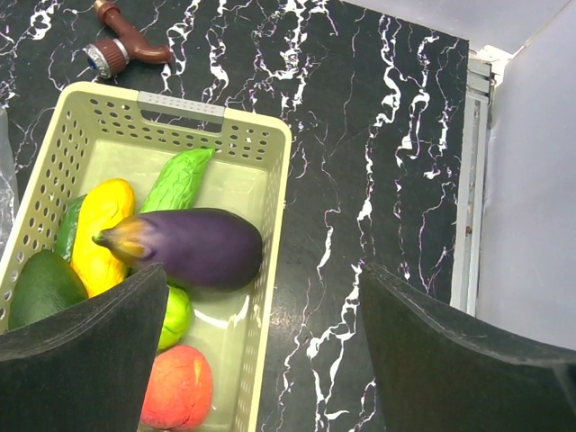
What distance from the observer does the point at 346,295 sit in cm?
41.3

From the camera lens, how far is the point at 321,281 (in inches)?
16.24

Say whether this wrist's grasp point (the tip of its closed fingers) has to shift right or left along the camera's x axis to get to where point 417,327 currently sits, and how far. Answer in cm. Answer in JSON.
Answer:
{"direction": "right", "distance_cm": 4.0}

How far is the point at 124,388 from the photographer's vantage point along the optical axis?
0.330ft

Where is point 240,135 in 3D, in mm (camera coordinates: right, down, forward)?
(-47, -78, 379)

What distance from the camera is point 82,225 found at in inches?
12.94

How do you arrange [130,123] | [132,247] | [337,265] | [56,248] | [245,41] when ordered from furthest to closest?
[245,41] → [337,265] → [130,123] → [56,248] → [132,247]

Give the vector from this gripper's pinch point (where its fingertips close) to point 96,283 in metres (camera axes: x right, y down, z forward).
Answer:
(-0.153, 0.037, 0.174)

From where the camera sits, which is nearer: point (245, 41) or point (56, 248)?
point (56, 248)

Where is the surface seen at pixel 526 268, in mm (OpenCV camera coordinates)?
(253, 56, 426)

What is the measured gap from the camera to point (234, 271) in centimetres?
33.1

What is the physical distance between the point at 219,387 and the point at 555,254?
34.8 cm

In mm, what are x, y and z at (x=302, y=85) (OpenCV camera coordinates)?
(18, -163, 489)

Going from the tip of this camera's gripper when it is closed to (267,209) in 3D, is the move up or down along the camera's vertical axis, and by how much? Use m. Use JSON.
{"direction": "up", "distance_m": 0.027}

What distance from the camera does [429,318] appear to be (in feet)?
0.301

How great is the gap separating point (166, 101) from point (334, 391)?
0.318m

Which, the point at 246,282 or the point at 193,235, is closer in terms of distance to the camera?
the point at 193,235

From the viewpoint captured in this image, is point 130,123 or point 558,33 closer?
point 130,123

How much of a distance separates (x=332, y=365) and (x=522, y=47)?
514 mm

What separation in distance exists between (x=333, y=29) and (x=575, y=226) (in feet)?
1.202

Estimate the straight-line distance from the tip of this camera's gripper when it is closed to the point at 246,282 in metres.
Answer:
0.203

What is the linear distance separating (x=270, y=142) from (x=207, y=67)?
0.159 m

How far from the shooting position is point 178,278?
306mm

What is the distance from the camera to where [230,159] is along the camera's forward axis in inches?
16.57

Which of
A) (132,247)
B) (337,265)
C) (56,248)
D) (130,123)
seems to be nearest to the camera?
(132,247)

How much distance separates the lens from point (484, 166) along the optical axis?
55.2 cm

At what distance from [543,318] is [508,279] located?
6.8cm
